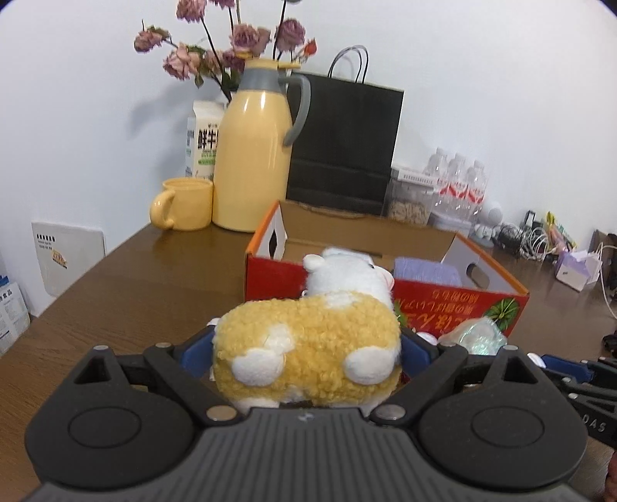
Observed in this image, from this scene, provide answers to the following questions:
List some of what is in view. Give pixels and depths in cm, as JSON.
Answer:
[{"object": "fluffy yellow-and-white toy sheep", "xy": [309, 340], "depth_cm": 11.5}]

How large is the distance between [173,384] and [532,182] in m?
1.049

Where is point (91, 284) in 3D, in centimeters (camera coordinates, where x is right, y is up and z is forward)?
(-26.4, -3.3, 28.1)

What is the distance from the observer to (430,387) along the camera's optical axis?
6.9 centimetres

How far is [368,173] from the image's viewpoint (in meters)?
0.609

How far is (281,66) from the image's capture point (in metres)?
0.415

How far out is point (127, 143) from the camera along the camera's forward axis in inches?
26.25

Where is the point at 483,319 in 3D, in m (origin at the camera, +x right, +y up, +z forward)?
(0.155, -0.054, 0.215)

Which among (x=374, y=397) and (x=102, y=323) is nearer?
(x=374, y=397)

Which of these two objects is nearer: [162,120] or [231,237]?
[231,237]

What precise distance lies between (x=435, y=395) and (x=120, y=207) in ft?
3.041

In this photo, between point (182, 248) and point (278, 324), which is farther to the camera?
point (182, 248)

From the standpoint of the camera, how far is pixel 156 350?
9.0cm

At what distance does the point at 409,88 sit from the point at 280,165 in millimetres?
446

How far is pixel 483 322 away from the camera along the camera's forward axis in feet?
0.703

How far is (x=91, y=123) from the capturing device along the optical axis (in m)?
0.631

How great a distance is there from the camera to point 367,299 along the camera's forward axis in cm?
13.3

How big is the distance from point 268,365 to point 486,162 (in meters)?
0.863
